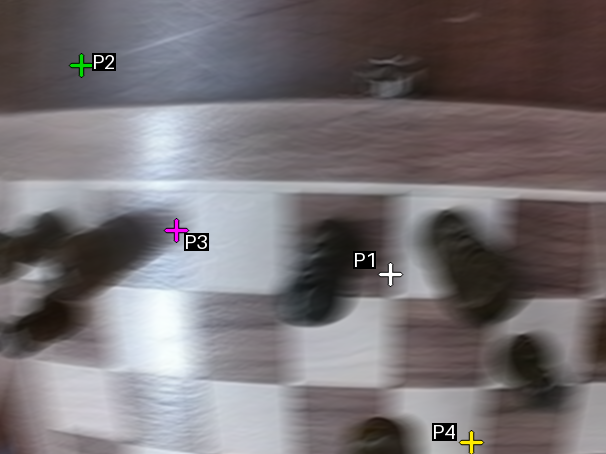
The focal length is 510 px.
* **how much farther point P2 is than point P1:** 2.5 centimeters
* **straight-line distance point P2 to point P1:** 12.9 centimeters
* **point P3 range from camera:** 14.8 centimeters
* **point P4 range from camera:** 15.0 centimeters
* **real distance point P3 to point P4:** 11.4 centimeters
